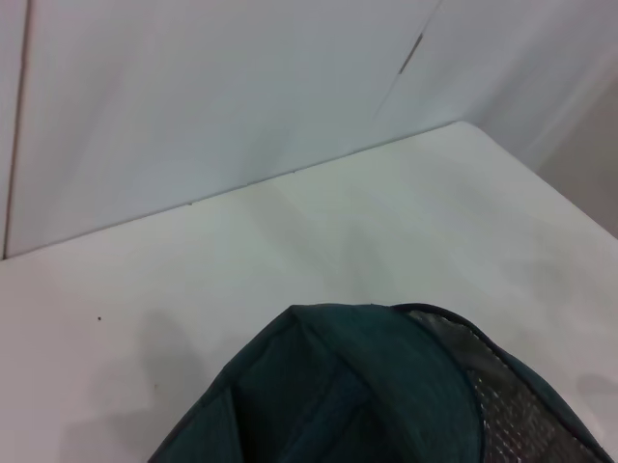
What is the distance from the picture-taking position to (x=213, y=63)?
389 millimetres

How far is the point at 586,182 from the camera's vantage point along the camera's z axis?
1497mm

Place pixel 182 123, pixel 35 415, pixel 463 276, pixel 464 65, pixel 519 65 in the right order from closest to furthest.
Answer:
pixel 35 415
pixel 182 123
pixel 463 276
pixel 464 65
pixel 519 65

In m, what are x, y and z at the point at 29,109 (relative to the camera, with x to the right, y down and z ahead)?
(-0.146, -0.067, 0.317)

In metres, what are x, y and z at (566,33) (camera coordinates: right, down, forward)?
(0.380, -0.291, 0.857)

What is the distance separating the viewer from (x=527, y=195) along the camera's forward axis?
0.75 metres

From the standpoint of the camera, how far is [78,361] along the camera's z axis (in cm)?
36.2

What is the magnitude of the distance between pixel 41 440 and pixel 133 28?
0.23 meters

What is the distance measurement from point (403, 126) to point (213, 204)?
29.0 cm

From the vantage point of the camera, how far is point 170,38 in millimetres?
347

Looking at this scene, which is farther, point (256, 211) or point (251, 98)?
point (256, 211)

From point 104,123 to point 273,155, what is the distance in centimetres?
19.4

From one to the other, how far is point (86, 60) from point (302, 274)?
24.3cm

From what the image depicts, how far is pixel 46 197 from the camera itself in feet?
1.23

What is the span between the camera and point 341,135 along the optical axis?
59.8 cm

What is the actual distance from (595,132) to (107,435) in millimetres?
1429

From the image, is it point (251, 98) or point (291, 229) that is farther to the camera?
point (291, 229)

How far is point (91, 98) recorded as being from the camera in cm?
34.0

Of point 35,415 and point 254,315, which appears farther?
point 254,315

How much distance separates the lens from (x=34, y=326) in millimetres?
366

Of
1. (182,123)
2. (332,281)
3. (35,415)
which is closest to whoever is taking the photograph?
(35,415)

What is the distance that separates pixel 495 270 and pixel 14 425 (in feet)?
1.50

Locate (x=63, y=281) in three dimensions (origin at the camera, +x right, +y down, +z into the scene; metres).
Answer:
(-0.160, 0.031, 0.396)
